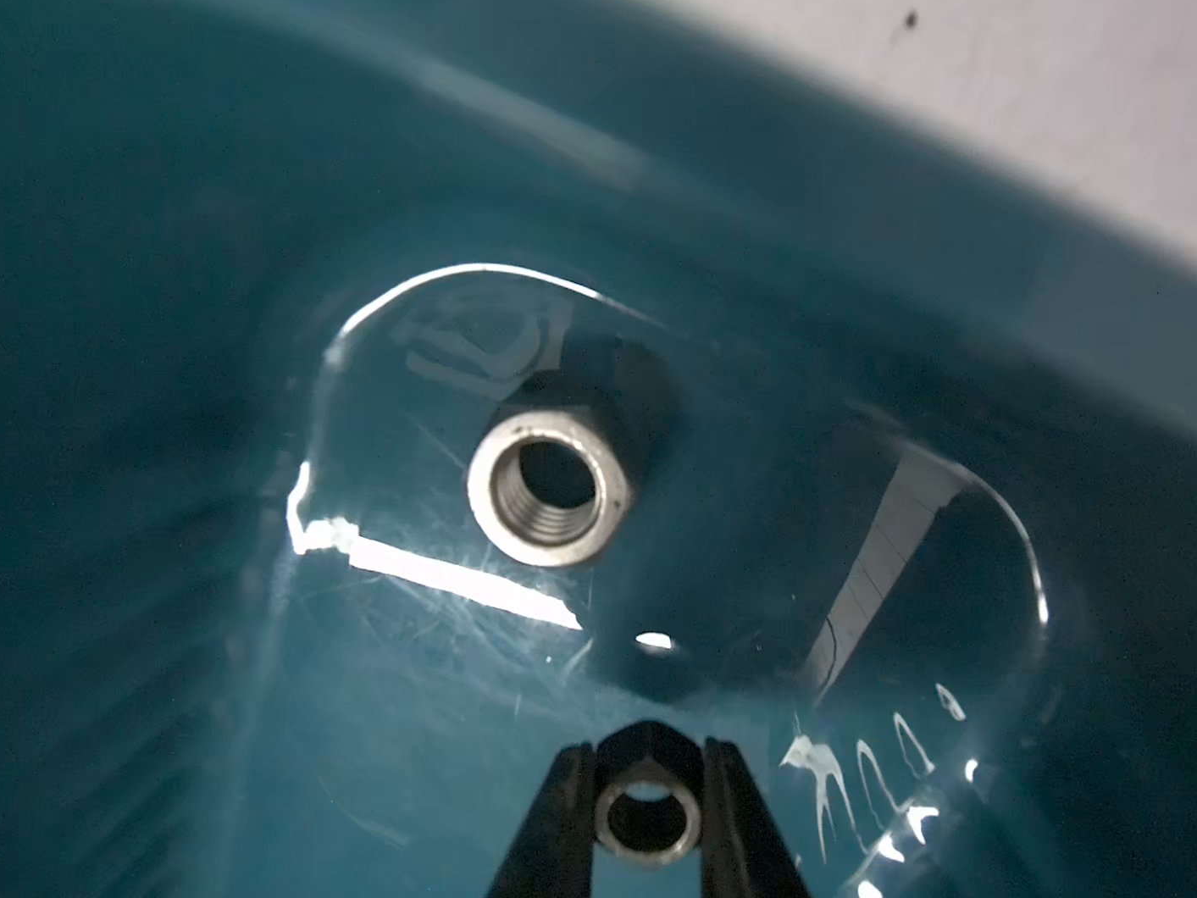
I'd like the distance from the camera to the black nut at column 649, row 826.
9cm

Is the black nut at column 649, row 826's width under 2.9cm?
yes

